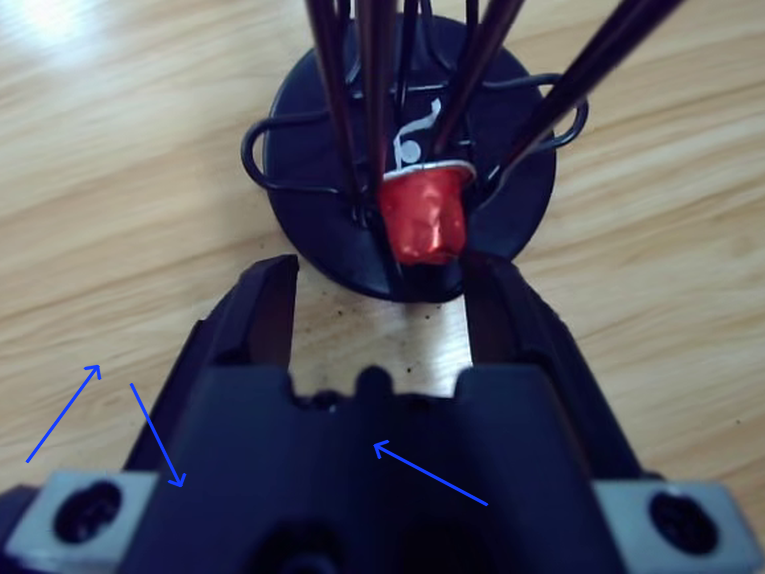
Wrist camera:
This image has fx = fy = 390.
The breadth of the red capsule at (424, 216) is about 2.5 cm.
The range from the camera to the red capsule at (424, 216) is 11.2 cm.
